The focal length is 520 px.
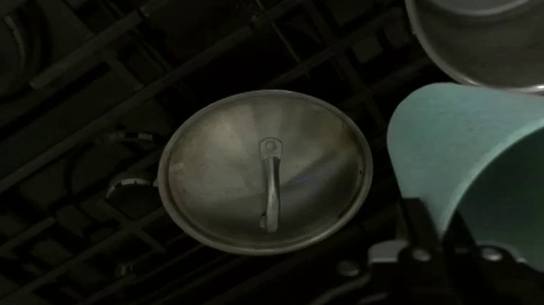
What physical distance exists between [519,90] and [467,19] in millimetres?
84

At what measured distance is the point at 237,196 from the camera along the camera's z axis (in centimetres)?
47.9

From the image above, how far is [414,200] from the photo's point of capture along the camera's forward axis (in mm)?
159

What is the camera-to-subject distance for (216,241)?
1.706ft

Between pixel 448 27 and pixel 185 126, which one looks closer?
pixel 448 27

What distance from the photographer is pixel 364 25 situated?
0.411 meters

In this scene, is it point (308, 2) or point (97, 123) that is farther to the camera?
point (97, 123)

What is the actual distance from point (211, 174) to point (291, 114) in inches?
3.59

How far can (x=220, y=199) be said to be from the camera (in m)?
0.484

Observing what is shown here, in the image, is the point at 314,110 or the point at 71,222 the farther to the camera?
the point at 71,222

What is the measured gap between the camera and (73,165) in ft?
1.655

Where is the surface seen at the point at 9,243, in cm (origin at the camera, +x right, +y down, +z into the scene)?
(-26.1, 9.2, 55.4)

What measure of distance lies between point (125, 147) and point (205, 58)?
0.126 meters

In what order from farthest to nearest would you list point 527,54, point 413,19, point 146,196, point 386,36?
point 146,196 > point 386,36 > point 527,54 > point 413,19

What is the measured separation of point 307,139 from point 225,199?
9.6 cm

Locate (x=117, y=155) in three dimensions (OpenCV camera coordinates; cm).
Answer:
(-13.9, 0.3, 49.4)

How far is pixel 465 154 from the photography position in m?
0.148

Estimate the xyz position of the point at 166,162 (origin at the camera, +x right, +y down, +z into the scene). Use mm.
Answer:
(-89, 9, 461)

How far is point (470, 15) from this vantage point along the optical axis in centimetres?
39.9

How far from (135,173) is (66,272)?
0.153m

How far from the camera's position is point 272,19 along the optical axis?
399 mm

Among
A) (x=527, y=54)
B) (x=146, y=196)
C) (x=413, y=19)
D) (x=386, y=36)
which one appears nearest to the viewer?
(x=413, y=19)

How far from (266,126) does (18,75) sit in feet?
0.658
